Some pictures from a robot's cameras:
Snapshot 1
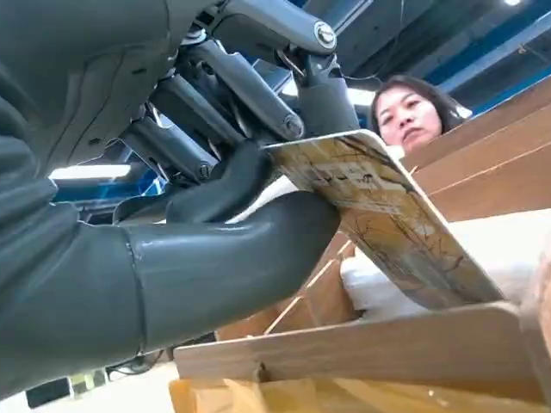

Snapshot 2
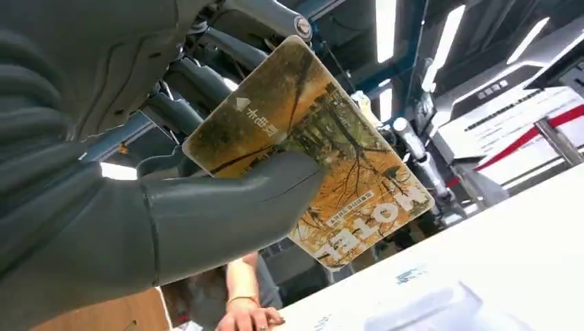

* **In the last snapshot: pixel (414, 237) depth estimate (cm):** 158
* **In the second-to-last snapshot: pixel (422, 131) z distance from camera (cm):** 78
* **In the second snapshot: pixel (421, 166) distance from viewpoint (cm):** 148
